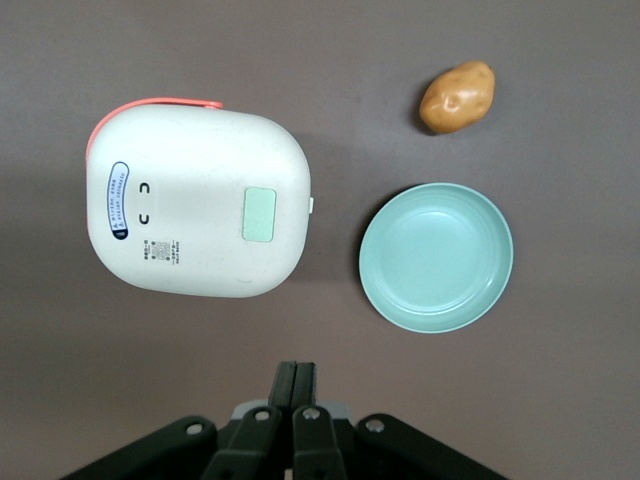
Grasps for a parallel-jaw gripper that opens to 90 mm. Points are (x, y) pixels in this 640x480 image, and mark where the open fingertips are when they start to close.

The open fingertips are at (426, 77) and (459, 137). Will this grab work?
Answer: Yes

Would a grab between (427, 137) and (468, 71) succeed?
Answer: No

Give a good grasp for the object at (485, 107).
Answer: [[438, 66], [471, 133]]

